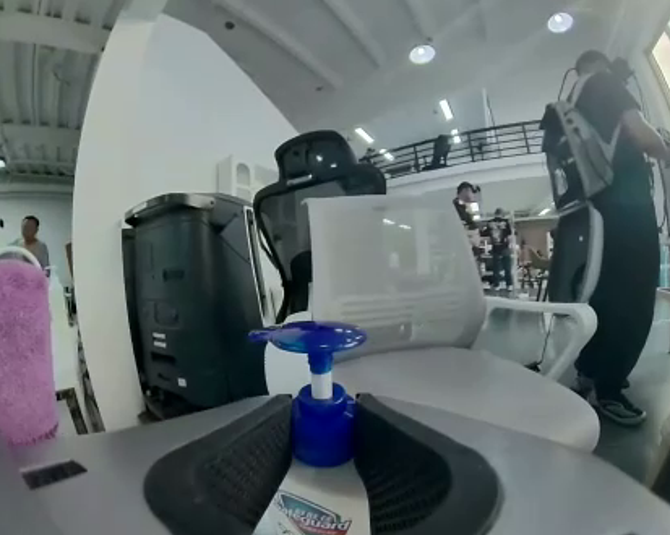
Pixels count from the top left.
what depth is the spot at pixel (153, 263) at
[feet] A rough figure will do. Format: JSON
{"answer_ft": 3}

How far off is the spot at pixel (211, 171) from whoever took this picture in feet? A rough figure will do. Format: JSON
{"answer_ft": 7}

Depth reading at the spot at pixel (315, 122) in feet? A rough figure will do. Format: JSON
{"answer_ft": 20}

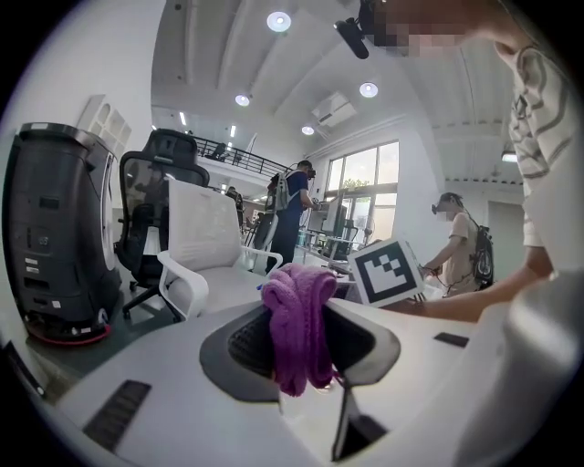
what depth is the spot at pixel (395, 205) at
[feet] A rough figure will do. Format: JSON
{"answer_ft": 12}

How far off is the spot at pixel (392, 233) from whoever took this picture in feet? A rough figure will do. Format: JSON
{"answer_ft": 11}

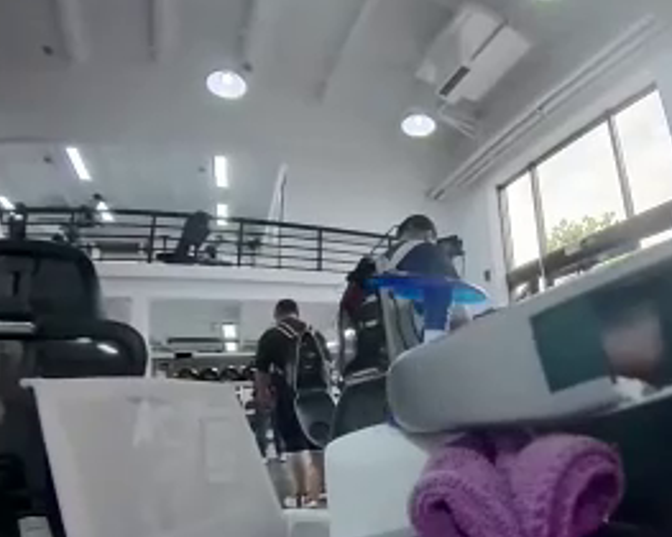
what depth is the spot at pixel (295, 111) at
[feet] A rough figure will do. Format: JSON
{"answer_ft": 22}

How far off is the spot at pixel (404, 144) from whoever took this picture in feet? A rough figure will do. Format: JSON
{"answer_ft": 23}

